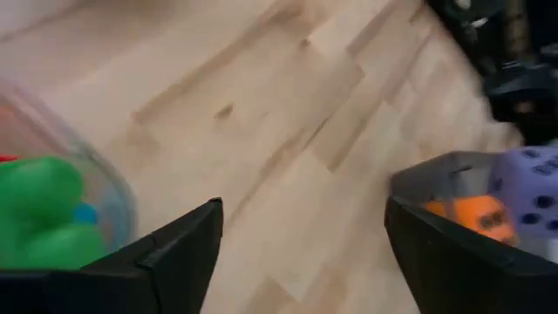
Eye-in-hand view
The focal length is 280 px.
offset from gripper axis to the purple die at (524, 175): right 26 centimetres; down 7 centimetres
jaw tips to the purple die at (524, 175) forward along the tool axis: 19 centimetres
